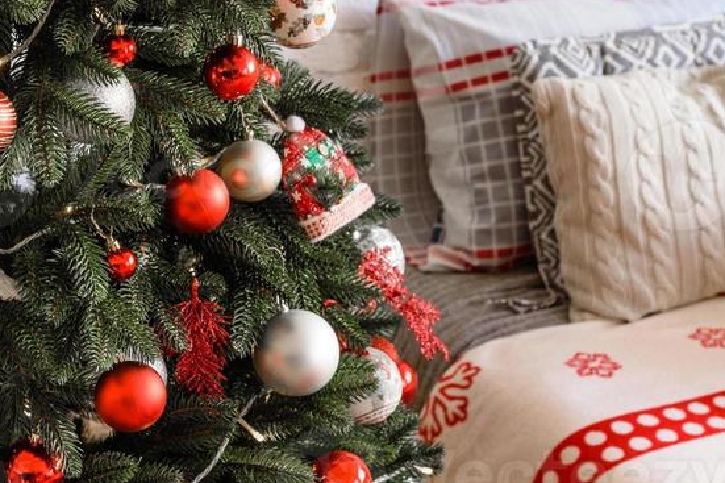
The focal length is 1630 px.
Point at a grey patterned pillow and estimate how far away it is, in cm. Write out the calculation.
Position in the image: (591, 65)
Endpoints: (524, 184), (723, 17)
Size in the image = sqrt((723 - 524)^2 + (184 - 17)^2) = 260 px
True size ≈ 40.0 cm
Distance from the camera = focal length * true size / size in the image = 1630 * 40.0 / 260 = 250.8 cm
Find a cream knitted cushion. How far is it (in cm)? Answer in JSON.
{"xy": [667, 188], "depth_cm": 237.9}
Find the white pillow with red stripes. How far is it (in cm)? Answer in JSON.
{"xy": [479, 104], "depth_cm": 252.8}
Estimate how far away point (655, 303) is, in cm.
240.4
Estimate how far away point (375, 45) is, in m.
2.654
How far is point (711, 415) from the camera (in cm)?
215.7
